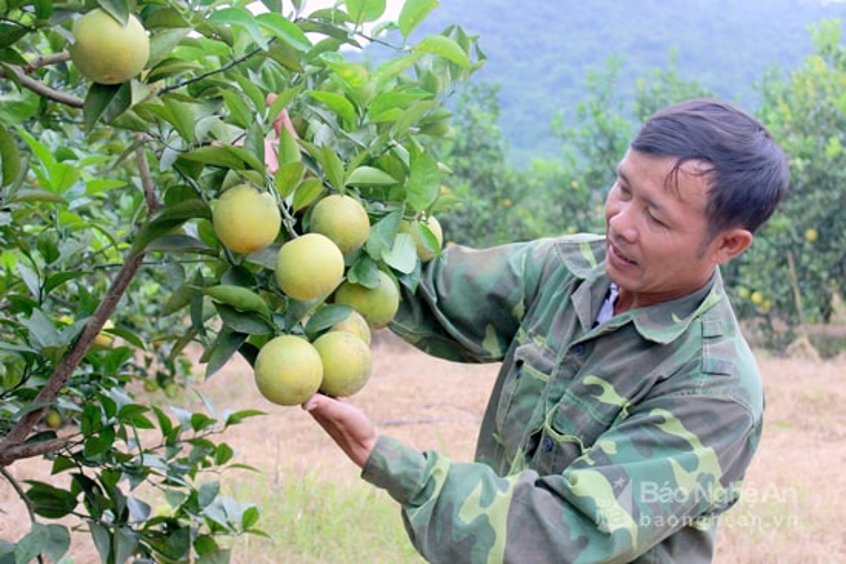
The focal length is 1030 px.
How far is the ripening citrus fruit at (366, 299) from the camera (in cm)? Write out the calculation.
Edge pixels: (344, 282), (393, 318)
Actual span ≈ 7.2 cm
Span in the image = √((393 − 344)² + (318 − 282)²) = 61 px
Depth = focal length × actual span / span in the image = 1030 × 7.2 / 61 = 121.6 cm
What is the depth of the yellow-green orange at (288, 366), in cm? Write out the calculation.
Edge pixels: (288, 334), (288, 406)
Actual span ≈ 7.3 cm
Span in the image = 406 − 334 = 72 px
Depth = focal length × actual span / span in the image = 1030 × 7.3 / 72 = 104.4 cm
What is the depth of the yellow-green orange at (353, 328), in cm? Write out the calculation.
Edge pixels: (332, 327), (370, 343)
Actual span ≈ 4.6 cm
Span in the image = √((370 − 332)² + (343 − 327)²) = 41 px
Depth = focal length × actual span / span in the image = 1030 × 4.6 / 41 = 115.6 cm
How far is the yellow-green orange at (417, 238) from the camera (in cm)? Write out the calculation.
Edge pixels: (404, 220), (431, 259)
Actual span ≈ 6.1 cm
Span in the image = √((431 − 404)² + (259 − 220)²) = 47 px
Depth = focal length × actual span / span in the image = 1030 × 6.1 / 47 = 133.7 cm
